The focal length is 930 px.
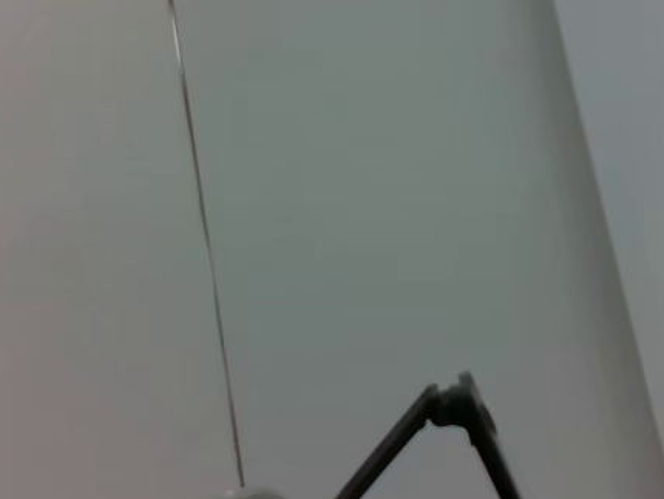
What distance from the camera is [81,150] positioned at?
69.1 centimetres

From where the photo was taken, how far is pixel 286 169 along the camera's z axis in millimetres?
735

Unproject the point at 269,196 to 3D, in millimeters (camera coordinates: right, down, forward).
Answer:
(-49, -41, 730)

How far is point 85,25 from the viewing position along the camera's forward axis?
69.8 cm

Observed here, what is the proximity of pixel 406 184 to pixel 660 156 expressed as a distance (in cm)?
19.9

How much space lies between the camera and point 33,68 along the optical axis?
686mm

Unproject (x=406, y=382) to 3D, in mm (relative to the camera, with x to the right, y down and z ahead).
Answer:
(60, 106, 746)

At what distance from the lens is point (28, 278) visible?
2.202 feet

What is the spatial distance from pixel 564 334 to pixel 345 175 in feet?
0.761

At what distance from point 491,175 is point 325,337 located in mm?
198

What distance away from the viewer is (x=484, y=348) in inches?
30.25

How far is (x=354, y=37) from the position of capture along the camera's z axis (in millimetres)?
755

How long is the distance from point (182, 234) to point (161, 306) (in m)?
0.056

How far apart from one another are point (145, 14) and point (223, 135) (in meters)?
0.106

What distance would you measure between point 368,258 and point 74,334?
0.754 ft

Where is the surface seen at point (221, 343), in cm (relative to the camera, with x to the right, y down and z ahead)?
(-8.2, 7.0, 70.0)

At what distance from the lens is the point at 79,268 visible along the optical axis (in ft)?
2.236

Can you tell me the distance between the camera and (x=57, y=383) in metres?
0.667
